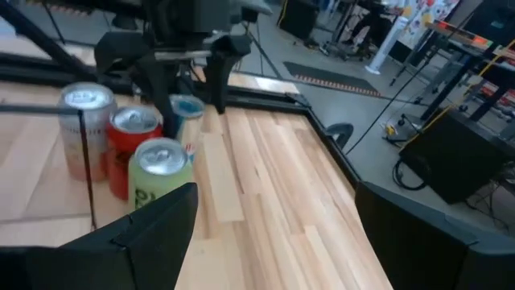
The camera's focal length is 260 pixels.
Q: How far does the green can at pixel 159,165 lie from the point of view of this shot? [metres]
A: 0.27 m
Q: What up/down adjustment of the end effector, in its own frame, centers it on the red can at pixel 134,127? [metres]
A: down by 0.03 m
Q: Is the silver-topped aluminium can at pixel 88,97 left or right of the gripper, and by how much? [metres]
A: left by 0.21 m
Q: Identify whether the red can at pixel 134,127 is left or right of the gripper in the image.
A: left
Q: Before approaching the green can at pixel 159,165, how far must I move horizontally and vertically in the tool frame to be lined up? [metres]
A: left by 0.11 m / down by 0.06 m
